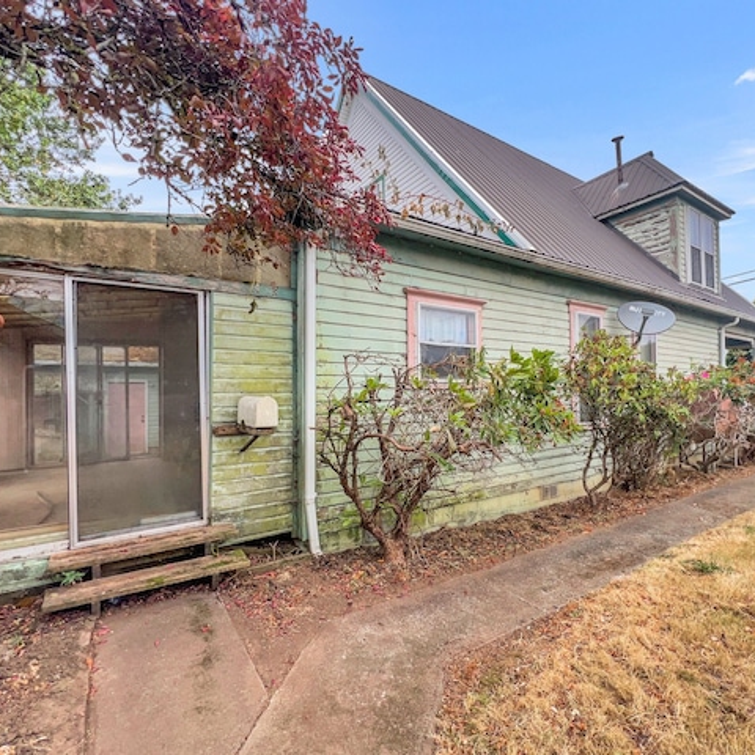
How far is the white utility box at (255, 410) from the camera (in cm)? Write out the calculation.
Endpoints: (236, 412), (278, 412)
Actual size ≈ 35.4 cm
Size in the image = 278 − 236 = 42 px
Focal length ≈ 430 px
Distance from the camera = focal length × actual size / size in the image = 430 × 35.4 / 42 = 362.4 cm
